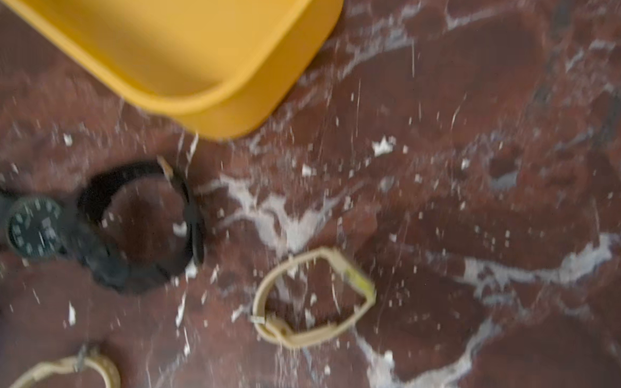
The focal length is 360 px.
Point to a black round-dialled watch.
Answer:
[34, 229]

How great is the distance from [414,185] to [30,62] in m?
0.292

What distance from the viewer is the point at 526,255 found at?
0.671 ft

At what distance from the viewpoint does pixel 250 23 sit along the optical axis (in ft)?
0.861

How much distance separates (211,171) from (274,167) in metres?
0.043

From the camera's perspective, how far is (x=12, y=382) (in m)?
0.230

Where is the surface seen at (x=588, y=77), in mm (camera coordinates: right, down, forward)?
(174, -67, 225)

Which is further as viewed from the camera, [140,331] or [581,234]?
[140,331]

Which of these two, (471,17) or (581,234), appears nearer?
(581,234)

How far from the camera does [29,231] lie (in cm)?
24.2

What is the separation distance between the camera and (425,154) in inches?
8.96

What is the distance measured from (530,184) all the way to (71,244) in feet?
0.852

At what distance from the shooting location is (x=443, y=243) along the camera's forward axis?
8.38 inches

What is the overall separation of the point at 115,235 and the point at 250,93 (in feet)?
0.429

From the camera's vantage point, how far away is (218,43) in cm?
26.3

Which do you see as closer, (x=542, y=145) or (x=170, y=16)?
(x=542, y=145)

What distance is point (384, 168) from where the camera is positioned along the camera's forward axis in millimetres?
229

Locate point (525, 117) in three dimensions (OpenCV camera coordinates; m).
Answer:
(0.135, -0.044, 0.224)
